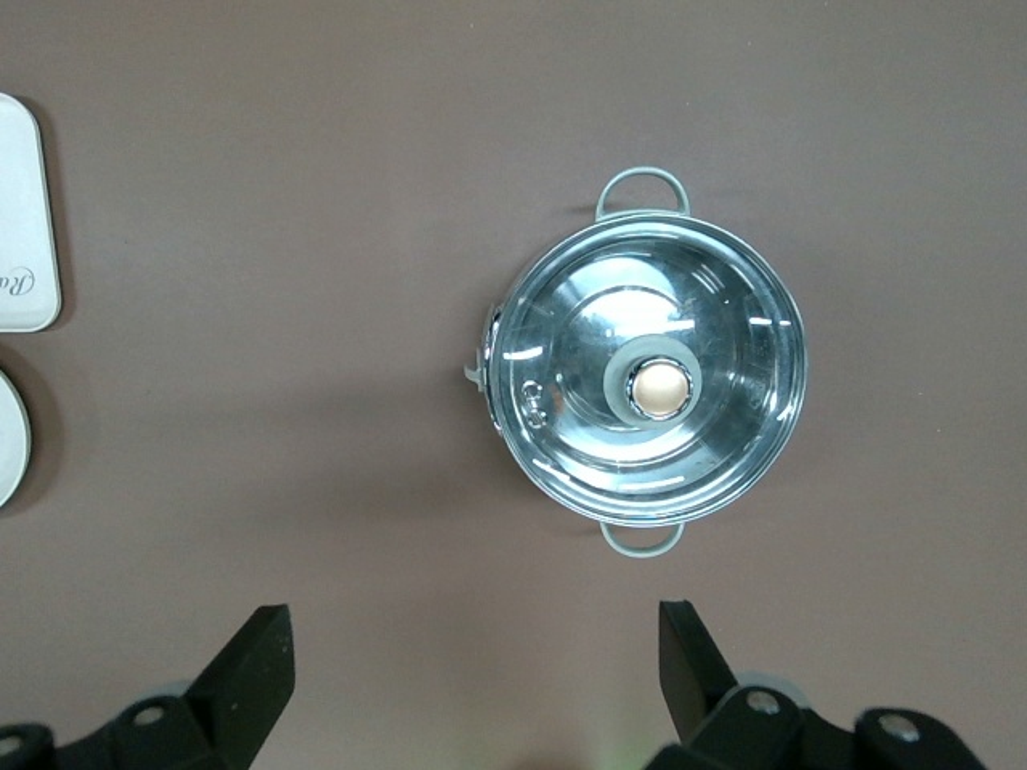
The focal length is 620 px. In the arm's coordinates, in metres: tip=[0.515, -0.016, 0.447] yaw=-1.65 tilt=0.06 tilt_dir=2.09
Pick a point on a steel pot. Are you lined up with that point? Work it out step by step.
Steel pot: at (639, 368)
Spot straight below the gripper: (521, 395)
Offset right in the picture ~ 0.085 m
Offset up in the picture ~ 0.032 m
Picture right, in the arm's axes = (cos(yaw), sin(yaw)) = (cos(-1.65), sin(-1.65)) = (-0.079, -0.997)
Picture up, in the arm's axes = (-sin(yaw), cos(yaw)) = (0.997, -0.079)
Move = offset right * picture right + offset up * picture up = 0.085 * (-0.079, -0.997) + 0.032 * (0.997, -0.079) = (0.025, -0.087) m
Goal = tip + move = (0.515, -0.016) + (0.025, -0.087) = (0.540, -0.103) m
Length of the move = sqrt(0.025**2 + (-0.087)**2) = 0.091 m
Lined up (within 0.02 m)? 0.091 >= 0.02, so no
